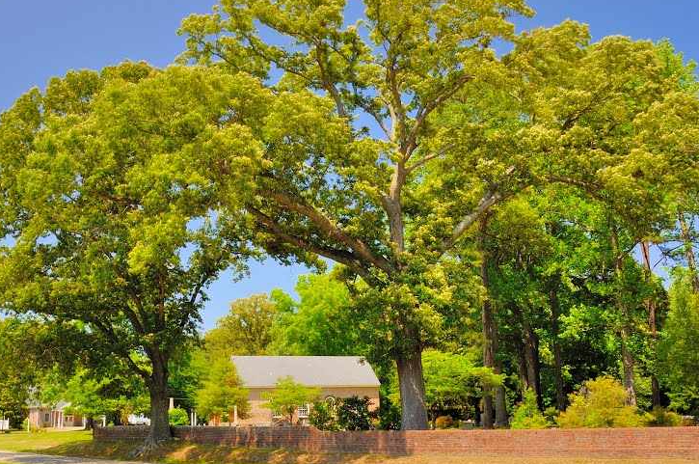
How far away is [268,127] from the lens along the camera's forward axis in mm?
24592

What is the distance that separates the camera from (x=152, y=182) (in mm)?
24867

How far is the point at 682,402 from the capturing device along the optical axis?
42242mm

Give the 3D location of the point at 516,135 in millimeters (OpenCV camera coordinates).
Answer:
(6390, -3712, 28220)

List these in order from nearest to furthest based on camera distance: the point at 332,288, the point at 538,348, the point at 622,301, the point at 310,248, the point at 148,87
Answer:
the point at 148,87, the point at 310,248, the point at 622,301, the point at 538,348, the point at 332,288

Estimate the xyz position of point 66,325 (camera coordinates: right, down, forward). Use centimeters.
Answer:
(-1292, 426, 3185)

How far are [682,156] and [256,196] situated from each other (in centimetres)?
1532

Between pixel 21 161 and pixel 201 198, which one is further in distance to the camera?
pixel 21 161

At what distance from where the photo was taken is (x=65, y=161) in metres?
25.5

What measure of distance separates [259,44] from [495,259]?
73.0ft

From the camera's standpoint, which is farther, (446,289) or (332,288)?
(332,288)

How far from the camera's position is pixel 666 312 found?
5254 cm

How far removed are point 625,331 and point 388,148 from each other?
17.1m

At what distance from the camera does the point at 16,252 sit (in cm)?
2817

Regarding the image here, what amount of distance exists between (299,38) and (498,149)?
30.4 feet

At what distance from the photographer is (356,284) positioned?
1232 inches

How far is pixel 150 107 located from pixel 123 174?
14.9 ft

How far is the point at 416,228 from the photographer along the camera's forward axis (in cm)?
2975

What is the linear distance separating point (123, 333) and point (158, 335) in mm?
4010

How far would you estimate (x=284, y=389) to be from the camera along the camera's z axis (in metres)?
43.4

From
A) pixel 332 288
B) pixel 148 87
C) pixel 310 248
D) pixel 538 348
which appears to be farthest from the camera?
pixel 332 288

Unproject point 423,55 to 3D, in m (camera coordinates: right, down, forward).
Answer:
(2.89, -6.92, 28.52)

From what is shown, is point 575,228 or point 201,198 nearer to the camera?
point 201,198
